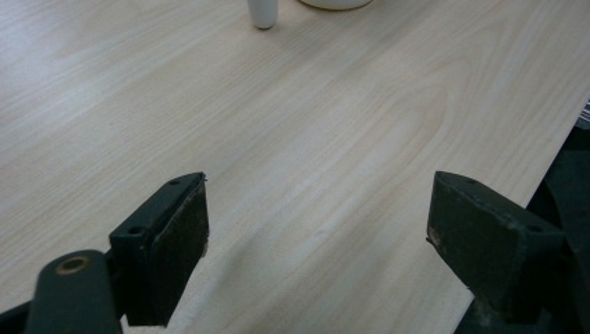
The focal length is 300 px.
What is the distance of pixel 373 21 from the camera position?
196mm

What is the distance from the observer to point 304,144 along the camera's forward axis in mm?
148

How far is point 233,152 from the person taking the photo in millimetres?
146

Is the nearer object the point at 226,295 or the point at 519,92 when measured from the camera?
the point at 226,295

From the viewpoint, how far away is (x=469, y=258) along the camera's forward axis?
0.08m

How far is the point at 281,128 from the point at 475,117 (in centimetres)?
10.1

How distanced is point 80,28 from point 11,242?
14.0 cm

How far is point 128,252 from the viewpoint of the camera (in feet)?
0.20

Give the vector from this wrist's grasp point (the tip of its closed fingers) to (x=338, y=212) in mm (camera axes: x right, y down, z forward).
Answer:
(9, 12, 17)

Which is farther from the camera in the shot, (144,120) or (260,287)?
(144,120)

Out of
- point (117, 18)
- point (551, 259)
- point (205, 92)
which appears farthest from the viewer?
point (117, 18)

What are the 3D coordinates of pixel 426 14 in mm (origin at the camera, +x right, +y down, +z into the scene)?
(87, -102, 200)

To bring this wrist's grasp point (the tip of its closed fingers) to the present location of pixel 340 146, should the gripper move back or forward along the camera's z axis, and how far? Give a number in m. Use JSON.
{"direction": "forward", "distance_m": 0.034}

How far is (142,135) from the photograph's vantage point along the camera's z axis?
150 millimetres

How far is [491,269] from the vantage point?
0.07 metres

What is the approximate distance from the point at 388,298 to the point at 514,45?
6.89 inches

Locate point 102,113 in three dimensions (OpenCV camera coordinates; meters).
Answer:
(-0.101, -0.028, 0.158)

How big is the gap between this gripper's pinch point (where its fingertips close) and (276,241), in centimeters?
3.1

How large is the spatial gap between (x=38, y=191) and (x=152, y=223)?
0.11 meters

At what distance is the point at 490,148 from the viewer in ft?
0.48

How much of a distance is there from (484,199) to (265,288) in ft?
0.27

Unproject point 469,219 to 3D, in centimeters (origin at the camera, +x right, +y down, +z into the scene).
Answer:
(4.4, 1.3, 7.6)

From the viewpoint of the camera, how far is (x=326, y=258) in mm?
121

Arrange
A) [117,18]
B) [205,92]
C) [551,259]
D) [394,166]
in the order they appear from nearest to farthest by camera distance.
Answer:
[551,259]
[394,166]
[205,92]
[117,18]

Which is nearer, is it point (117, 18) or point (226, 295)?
point (226, 295)

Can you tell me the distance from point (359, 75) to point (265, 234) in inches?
4.10

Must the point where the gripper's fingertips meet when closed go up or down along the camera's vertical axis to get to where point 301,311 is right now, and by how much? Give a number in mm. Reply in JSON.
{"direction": "down", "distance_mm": 46}
